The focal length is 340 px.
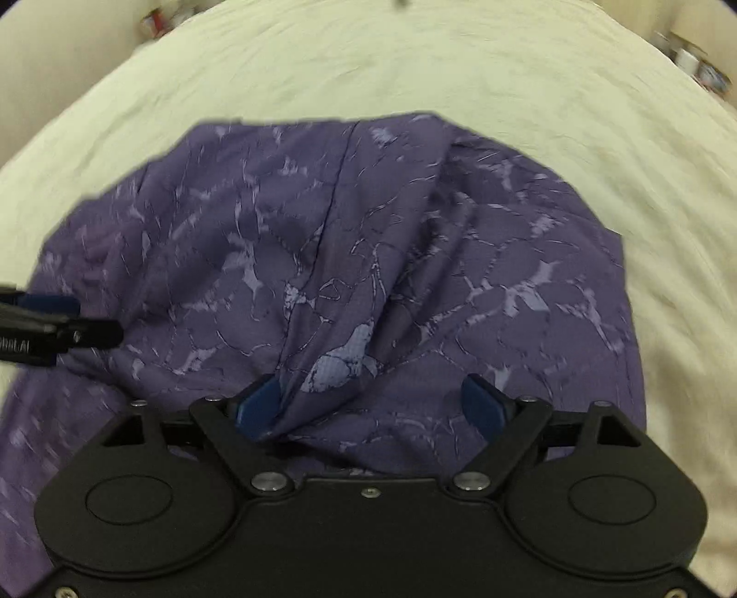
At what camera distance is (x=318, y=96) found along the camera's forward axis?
1.007 ft

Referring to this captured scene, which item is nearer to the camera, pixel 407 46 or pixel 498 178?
pixel 498 178

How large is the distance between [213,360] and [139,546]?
0.145 m

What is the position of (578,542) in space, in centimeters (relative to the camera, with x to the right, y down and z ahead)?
(3.3, 3.7, 3.9)

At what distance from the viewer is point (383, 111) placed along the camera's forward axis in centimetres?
28.3

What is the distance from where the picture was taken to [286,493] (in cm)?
5.6

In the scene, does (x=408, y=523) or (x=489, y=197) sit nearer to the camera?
(x=408, y=523)

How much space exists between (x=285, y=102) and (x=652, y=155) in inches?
15.00

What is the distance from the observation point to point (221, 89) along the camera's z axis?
342 millimetres

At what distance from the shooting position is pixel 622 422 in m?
0.072

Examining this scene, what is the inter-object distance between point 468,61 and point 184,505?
500 mm

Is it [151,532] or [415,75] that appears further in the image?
[415,75]

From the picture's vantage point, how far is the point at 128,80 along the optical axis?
43.5 centimetres

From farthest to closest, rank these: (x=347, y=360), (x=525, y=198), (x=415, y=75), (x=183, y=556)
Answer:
(x=415, y=75) → (x=525, y=198) → (x=347, y=360) → (x=183, y=556)

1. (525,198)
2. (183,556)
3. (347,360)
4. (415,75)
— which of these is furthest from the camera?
(415,75)

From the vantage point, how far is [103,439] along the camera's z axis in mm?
63

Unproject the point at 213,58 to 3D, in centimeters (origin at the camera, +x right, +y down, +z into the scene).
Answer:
(-28.3, -44.2, 42.3)

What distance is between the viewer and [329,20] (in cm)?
49.1

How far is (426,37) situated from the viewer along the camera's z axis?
40.5 cm

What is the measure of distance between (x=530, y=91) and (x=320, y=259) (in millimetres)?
324

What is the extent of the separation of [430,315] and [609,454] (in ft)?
0.388

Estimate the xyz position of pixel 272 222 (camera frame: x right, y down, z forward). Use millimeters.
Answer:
(-64, -56, 201)

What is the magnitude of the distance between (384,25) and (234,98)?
1.128 feet
